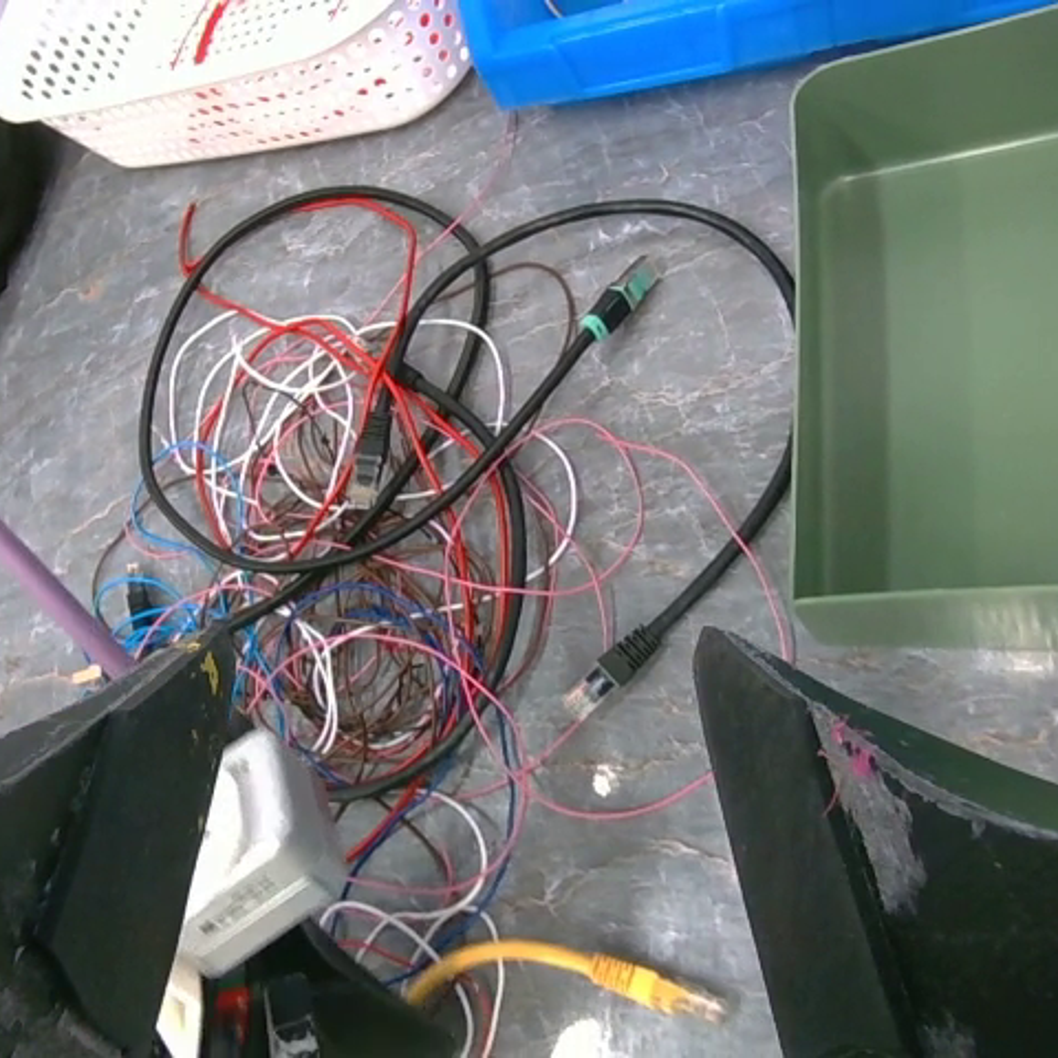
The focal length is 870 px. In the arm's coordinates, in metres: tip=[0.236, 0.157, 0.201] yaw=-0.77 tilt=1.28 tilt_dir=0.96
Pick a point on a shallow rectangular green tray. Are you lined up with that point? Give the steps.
Shallow rectangular green tray: pixel (990, 501)
Going straight down, the gripper lands at: (716, 763)
Offset right in the picture ≈ 0.102 m
Offset up in the picture ≈ 0.079 m
Picture right, in the arm's axes = (cos(yaw), sin(yaw)) = (cos(-0.77), sin(-0.77)) = (0.718, -0.696)
Picture up, in the arm's axes = (-sin(yaw), cos(yaw)) = (0.696, 0.718)
Move = offset right × picture right + offset up × picture up = 0.102 × (0.718, -0.696) + 0.079 × (0.696, 0.718) = (0.128, -0.014) m
New position = tip + move = (0.236, 0.157) + (0.128, -0.014) = (0.364, 0.143) m
Distance to move = √(0.128² + (-0.014)²) = 0.129 m
Lined up (within 0.02 m)? 0.129 ≥ 0.02, so no
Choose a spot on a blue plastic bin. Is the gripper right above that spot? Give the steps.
Blue plastic bin: pixel (613, 45)
Going straight down, the gripper lands at: (716, 763)
Offset right in the picture ≈ 0.002 m
Offset up in the picture ≈ 0.293 m
Picture right, in the arm's axes = (cos(yaw), sin(yaw)) = (cos(-0.77), sin(-0.77)) = (0.718, -0.696)
Picture up, in the arm's axes = (-sin(yaw), cos(yaw)) = (0.696, 0.718)
Move = offset right × picture right + offset up × picture up = 0.002 × (0.718, -0.696) + 0.293 × (0.696, 0.718) = (0.205, 0.209) m
New position = tip + move = (0.236, 0.157) + (0.205, 0.209) = (0.441, 0.366) m
Distance to move = √(0.205² + 0.209²) = 0.293 m
Lined up (within 0.02 m)? 0.293 ≥ 0.02, so no
